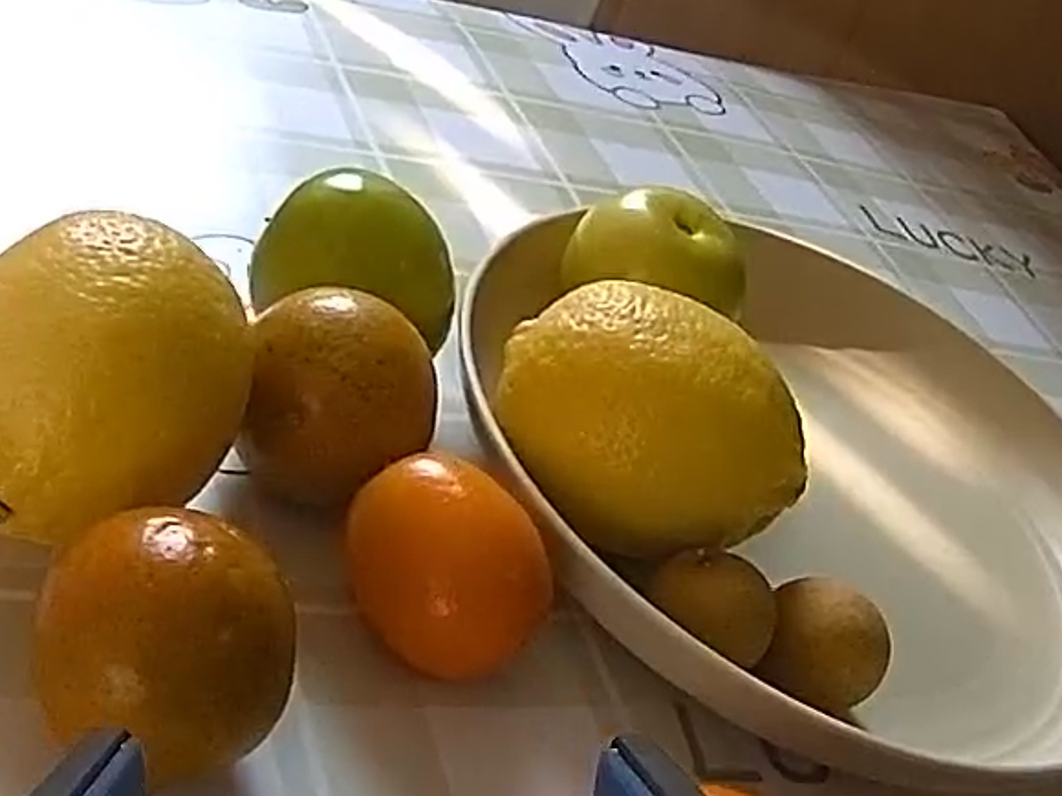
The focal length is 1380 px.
For someone opposite the camera, to bring the dark orange at (x=169, y=637) closer to the green fruit at (x=356, y=253), should I say move it to your right or left?
Answer: left
After turning the printed photo 360 degrees, which side of the dark orange at (x=169, y=637) is the green fruit at (x=356, y=253) on, left or right?
Answer: right
With y measured upward from the image's bottom edge, which of the green fruit at (x=356, y=253) or the dark orange at (x=169, y=637) comes first when sorting by y descending?
Answer: the green fruit
Would a depth camera at this viewpoint give the dark orange at (x=169, y=637) a greater depth reading than the green fruit at (x=356, y=253)?
Answer: no
